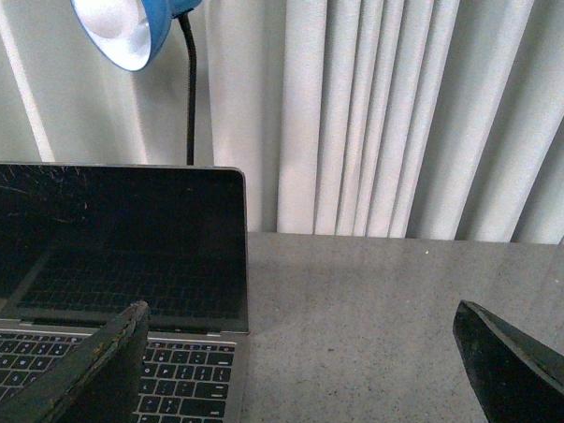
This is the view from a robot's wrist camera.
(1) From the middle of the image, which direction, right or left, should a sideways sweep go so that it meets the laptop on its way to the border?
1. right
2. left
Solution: 2
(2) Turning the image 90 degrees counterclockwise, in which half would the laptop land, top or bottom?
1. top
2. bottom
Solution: 2
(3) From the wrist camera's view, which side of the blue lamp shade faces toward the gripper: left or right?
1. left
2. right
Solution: 2
